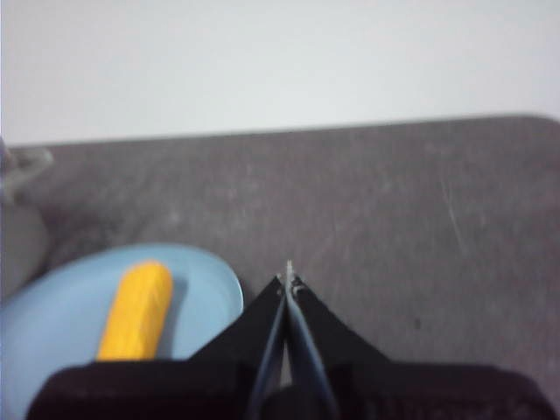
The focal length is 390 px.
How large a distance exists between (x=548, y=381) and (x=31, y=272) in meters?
0.42

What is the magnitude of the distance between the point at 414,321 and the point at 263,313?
0.25 metres

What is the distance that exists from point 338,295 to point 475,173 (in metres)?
0.32

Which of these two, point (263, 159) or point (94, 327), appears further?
point (263, 159)

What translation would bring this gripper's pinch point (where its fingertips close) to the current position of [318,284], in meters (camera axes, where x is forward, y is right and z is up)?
(0.230, 0.029, -0.045)

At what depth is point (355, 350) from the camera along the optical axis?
8.4 cm

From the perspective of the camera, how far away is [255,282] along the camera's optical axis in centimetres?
37.3

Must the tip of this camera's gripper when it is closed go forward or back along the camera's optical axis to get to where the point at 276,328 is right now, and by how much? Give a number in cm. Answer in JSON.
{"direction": "back", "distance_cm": 3.2}

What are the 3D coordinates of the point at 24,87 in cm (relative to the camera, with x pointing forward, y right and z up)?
(75.0, -49.9, 23.1)

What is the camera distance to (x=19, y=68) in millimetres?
732

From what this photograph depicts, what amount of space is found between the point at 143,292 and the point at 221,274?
0.07m

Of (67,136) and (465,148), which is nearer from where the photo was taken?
(465,148)

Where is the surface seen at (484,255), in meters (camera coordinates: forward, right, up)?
(0.384, 0.191, -0.046)

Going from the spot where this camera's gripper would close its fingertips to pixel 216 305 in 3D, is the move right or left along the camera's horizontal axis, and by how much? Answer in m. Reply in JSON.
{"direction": "left", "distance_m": 0.061}

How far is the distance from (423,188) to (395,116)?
0.30 metres

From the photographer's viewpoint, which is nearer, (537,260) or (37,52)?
(537,260)

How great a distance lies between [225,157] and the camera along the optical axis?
2.171 ft

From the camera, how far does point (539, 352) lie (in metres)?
0.28

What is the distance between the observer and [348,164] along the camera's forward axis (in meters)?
0.60

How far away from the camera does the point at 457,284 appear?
1.152ft

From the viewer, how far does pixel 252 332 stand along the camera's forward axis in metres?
0.09

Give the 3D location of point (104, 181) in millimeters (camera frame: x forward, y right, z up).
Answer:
(609, -280, 42)

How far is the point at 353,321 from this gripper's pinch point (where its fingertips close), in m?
0.21

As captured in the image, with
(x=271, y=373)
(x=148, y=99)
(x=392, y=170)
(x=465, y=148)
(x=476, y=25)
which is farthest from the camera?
(x=148, y=99)

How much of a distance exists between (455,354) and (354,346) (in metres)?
0.24

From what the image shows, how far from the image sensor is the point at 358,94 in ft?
2.45

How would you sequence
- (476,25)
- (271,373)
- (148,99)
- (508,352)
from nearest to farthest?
(271,373), (508,352), (476,25), (148,99)
